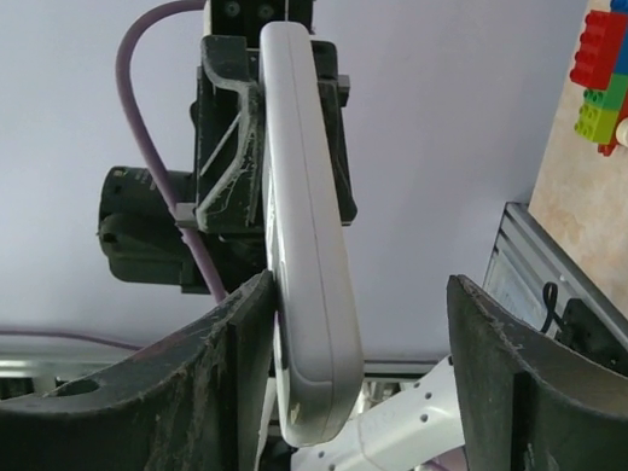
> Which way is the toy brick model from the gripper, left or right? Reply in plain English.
That's right.
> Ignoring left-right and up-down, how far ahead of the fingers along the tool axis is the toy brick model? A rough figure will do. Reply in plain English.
12 inches in the pointing direction.
